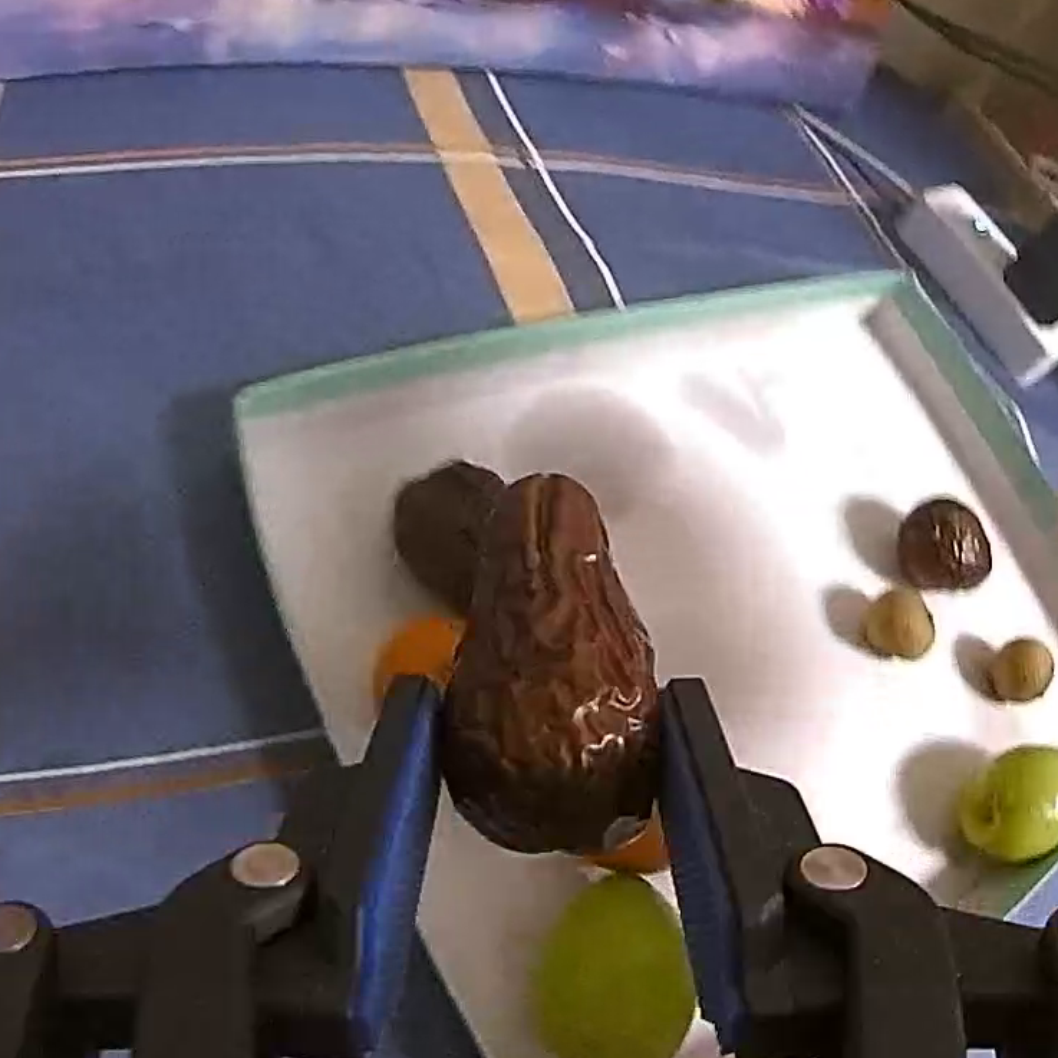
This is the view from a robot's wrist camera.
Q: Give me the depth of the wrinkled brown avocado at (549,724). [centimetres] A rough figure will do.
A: 10 cm from the camera.
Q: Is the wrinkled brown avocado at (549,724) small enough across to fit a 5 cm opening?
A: Yes.
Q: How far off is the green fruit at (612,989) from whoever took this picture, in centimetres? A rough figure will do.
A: It's roughly 17 cm from the lens.
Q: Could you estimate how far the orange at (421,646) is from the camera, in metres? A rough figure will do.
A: Approximately 0.21 m.
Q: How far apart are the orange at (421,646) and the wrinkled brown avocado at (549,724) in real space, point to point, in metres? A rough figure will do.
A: About 0.11 m, straight-line.
